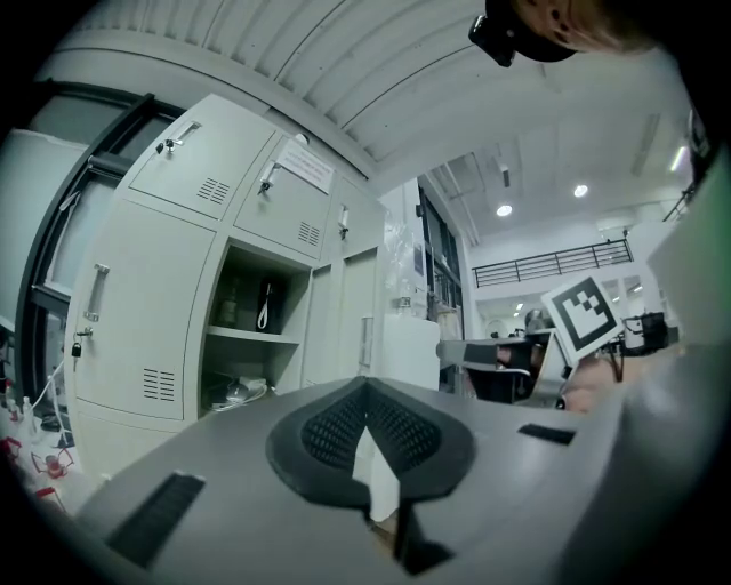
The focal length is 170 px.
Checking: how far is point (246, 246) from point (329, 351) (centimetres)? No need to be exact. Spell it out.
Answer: thirty-three centimetres
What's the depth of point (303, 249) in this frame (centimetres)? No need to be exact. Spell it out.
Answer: forty-nine centimetres
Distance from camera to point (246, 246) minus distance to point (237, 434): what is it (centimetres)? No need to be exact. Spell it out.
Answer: thirty-three centimetres
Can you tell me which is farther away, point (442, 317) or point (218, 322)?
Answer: point (442, 317)
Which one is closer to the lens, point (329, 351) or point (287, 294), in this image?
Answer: point (329, 351)
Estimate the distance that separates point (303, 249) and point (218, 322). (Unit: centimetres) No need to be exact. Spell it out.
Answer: forty-five centimetres
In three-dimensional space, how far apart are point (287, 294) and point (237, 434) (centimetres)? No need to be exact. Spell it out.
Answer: sixty-four centimetres
